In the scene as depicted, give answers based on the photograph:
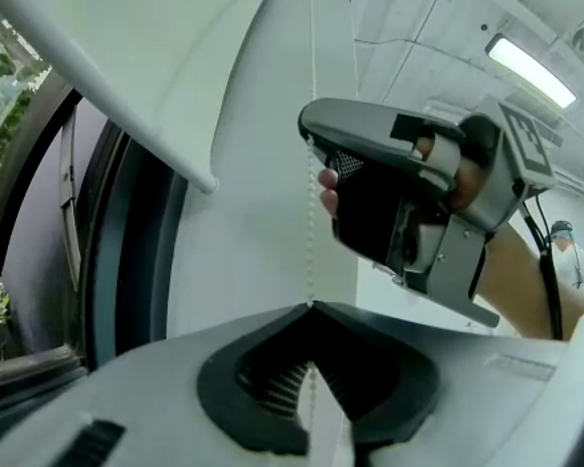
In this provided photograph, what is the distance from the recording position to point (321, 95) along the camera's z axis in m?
0.261

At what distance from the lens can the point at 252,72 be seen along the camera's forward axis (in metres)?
0.269

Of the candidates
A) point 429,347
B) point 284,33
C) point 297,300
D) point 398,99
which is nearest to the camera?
point 429,347

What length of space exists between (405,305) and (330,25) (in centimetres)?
201.0

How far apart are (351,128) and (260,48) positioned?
0.338 meters

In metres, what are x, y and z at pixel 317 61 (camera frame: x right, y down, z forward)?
(0.041, -0.294, 0.271)

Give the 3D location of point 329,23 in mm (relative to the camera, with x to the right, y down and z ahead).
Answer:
(75, -440, 285)

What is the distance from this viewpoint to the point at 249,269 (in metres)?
0.234

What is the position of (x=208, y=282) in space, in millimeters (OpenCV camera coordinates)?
(-100, 60, 232)

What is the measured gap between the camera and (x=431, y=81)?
1.254 meters

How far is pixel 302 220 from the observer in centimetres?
23.9

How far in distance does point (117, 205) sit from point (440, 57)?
2.095 metres

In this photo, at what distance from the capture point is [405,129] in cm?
9.3

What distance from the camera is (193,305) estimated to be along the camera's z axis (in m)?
0.229

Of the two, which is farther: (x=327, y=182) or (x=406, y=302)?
(x=406, y=302)

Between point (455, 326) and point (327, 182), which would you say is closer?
point (327, 182)

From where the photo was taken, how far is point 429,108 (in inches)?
55.11

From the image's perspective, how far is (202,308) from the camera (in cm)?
22.9

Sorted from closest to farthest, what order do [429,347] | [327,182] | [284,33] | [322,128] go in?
[429,347] → [322,128] → [327,182] → [284,33]

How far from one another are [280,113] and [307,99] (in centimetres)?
5.1

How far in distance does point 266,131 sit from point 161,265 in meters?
0.218

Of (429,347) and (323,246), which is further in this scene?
(323,246)

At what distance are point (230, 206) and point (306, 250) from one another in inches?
4.23
